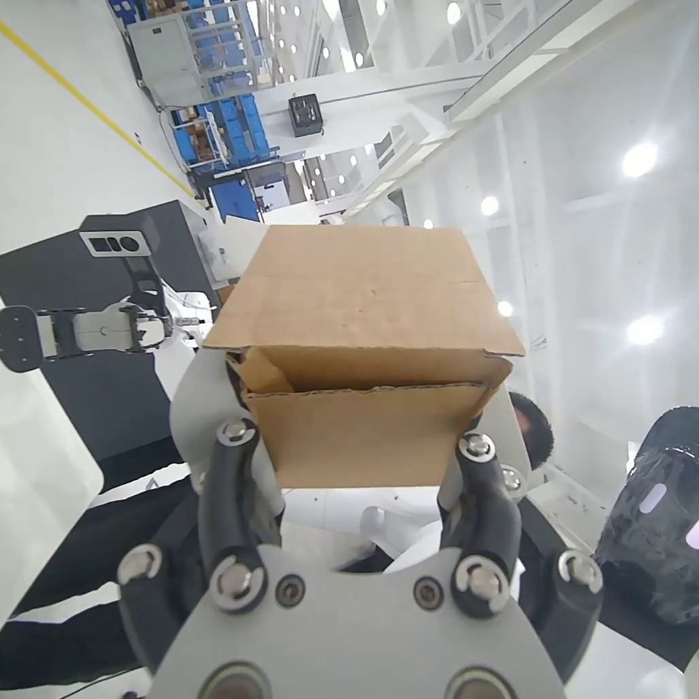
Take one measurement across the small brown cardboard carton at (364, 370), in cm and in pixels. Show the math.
Real size ≈ 10.3 cm
Edge pixels: (362, 226), (366, 486)
Size in pixels = √((366 − 362)² + (486 − 226)²) = 260 px
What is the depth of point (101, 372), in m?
1.06
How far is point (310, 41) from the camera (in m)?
5.67
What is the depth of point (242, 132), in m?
5.68
